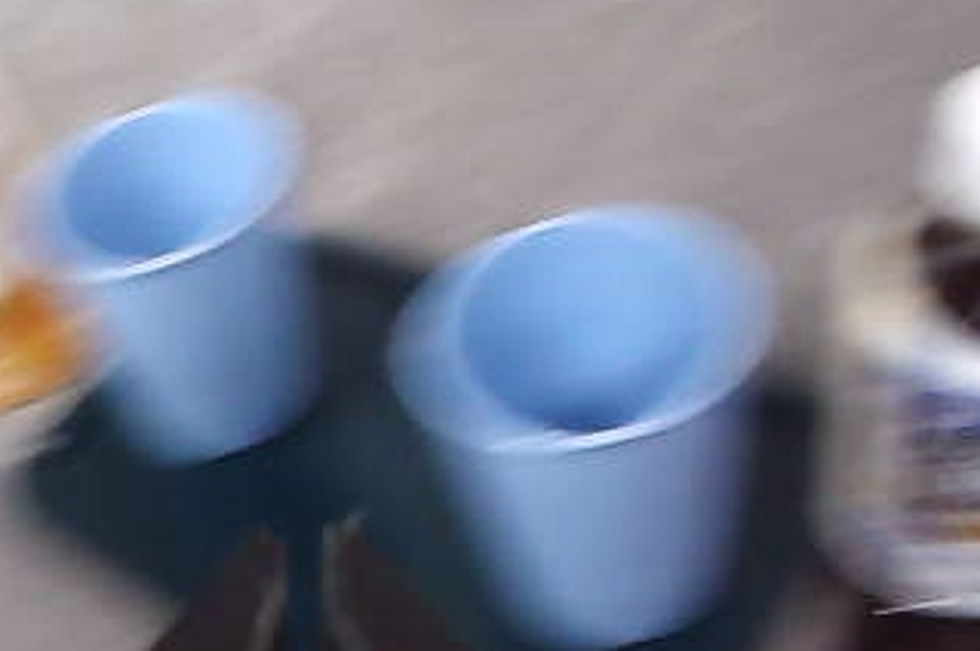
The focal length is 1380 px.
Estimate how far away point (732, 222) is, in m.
0.52
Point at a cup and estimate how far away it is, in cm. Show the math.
Pixel: (576, 357)
Endpoints: (532, 227), (710, 601)
Apparent span = sqrt((710 - 532)^2 + (601 - 227)^2) = 414 px
Real span ≈ 12.5 cm
Depth = focal length * real span / apparent span = 1380 * 12.5 / 414 = 41.7 cm
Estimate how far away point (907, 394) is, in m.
0.26
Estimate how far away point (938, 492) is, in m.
0.27
